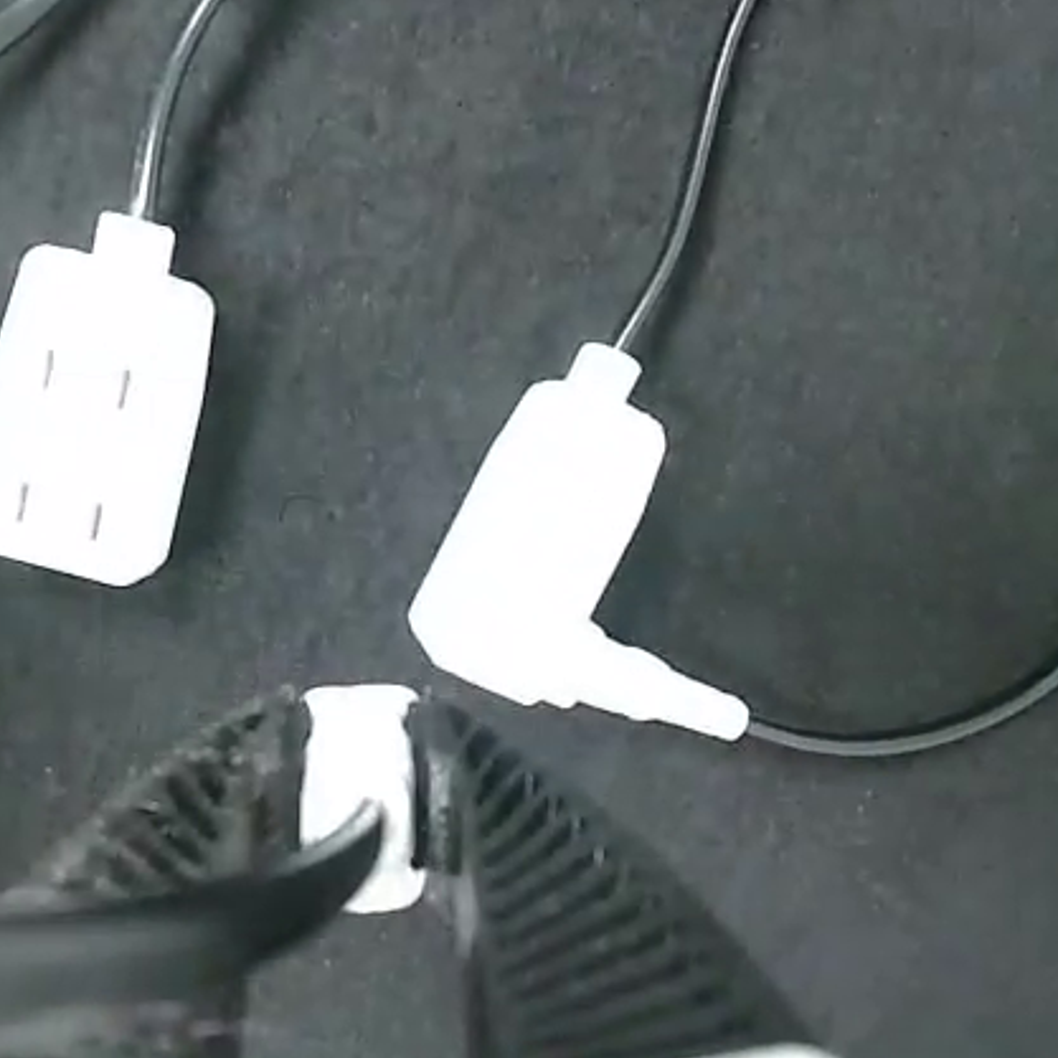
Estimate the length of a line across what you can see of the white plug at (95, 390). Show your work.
Physical size: about 5.5 cm
Endpoints: (58, 568), (132, 218)
Apparent size = sqrt((132 - 58)^2 + (568 - 218)^2) = 358 px
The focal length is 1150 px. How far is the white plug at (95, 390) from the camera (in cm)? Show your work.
Distance from the camera = focal length * physical size / apparent size = 1150 * 5.5 / 358 = 17.7 cm
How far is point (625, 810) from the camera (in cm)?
21.0
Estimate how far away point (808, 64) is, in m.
0.191
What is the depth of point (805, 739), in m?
0.205
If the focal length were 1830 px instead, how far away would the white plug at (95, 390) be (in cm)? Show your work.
Distance from the camera = focal length * physical size / apparent size = 1830 * 5.5 / 358 = 28.1 cm
